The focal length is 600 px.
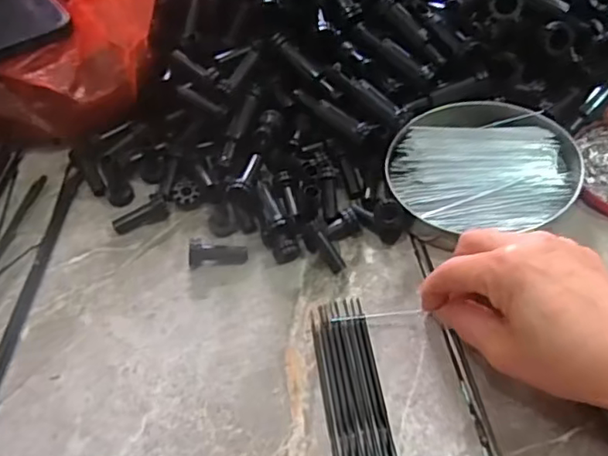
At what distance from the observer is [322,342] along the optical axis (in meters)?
0.36

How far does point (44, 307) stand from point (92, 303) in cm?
2.9

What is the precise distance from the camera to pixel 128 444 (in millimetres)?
331

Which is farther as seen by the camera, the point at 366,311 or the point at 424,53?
the point at 424,53

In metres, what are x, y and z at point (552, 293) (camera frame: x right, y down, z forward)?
(0.121, 0.032, 0.288)

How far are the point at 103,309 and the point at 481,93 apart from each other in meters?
0.30

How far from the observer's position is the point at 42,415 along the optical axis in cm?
33.8

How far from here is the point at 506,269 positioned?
0.30m

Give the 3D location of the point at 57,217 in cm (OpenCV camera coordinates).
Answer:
(-16.9, -0.7, 40.9)

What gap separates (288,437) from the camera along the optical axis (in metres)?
0.34

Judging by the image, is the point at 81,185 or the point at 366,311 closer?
the point at 366,311

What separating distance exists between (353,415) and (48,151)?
0.29 m

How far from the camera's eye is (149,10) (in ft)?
1.35

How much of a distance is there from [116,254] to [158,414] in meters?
0.11

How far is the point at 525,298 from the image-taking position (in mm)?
291

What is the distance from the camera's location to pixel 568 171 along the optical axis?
42.1cm

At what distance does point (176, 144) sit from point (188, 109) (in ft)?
0.09

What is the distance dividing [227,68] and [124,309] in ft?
0.59

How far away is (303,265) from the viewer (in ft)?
1.28

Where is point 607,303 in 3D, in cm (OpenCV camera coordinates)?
(14.7, 3.7, 28.8)

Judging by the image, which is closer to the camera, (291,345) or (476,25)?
(291,345)
